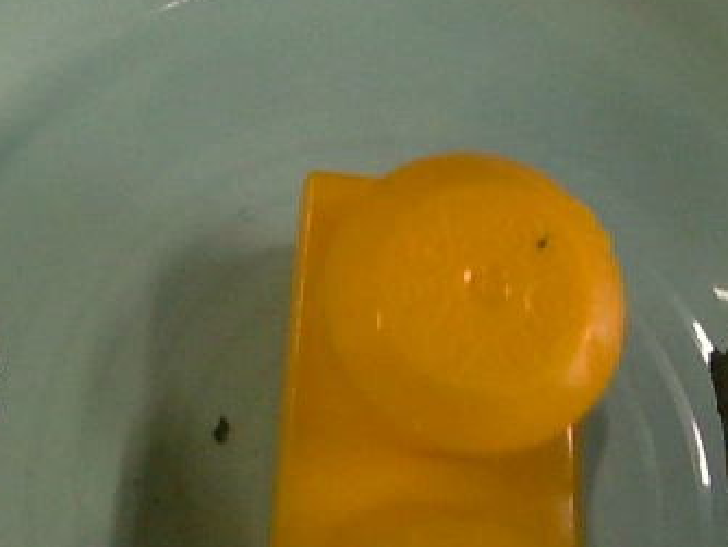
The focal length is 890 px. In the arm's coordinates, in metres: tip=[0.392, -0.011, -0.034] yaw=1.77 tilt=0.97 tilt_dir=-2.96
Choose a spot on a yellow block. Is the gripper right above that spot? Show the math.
Yellow block: pixel (441, 430)
Going straight down, the gripper lands at: (349, 362)
Gap right in the picture ≈ 0.005 m
Gap up in the picture ≈ -0.010 m
Picture right, in the arm's axes = (cos(yaw), sin(yaw)) = (cos(1.77), sin(1.77)) = (-0.198, 0.980)
Picture up, in the arm's axes = (-sin(yaw), cos(yaw)) = (-0.980, -0.198)
Move = gap right × picture right + gap up × picture up = 0.005 × (-0.198, 0.980) + (-0.010) × (-0.980, -0.198) = (0.009, 0.007) m
Goal = tip + move = (0.392, -0.011) + (0.009, 0.007) = (0.401, -0.004) m
Distance to move = √(0.009² + 0.007²) = 0.011 m
Lined up (within 0.02 m)? 0.011 < 0.02, so yes
